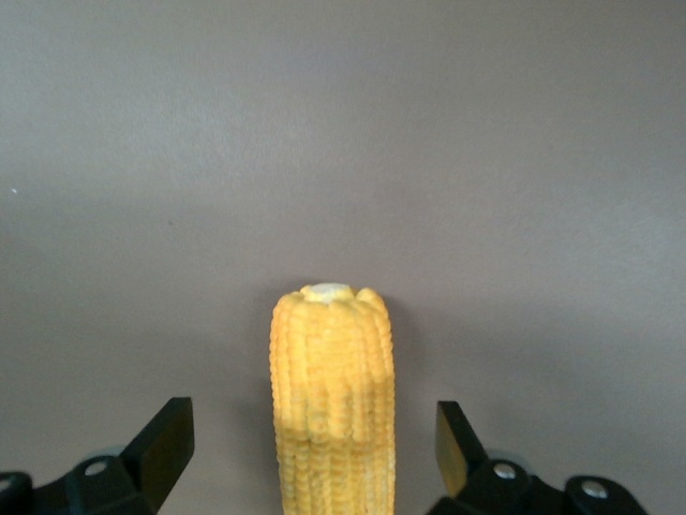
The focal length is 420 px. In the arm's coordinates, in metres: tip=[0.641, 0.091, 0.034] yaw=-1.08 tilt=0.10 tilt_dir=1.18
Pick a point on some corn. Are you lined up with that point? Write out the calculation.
Corn: pixel (332, 398)
Spot straight below the gripper: (318, 410)
Offset right in the picture ≈ 0.006 m
Offset up in the picture ≈ 0.008 m
Picture right, in the arm's axes = (cos(yaw), sin(yaw)) = (cos(-1.08), sin(-1.08)) = (0.471, -0.882)
Picture up, in the arm's axes = (-sin(yaw), cos(yaw)) = (0.882, 0.471)
Move = offset right × picture right + offset up × picture up = 0.006 × (0.471, -0.882) + 0.008 × (0.882, 0.471) = (0.010, -0.002) m
Goal = tip + move = (0.641, 0.091) + (0.010, -0.002) = (0.651, 0.089) m
Distance to move = √(0.010² + (-0.002)²) = 0.010 m
Lined up (within 0.02 m)? 0.010 < 0.02, so yes
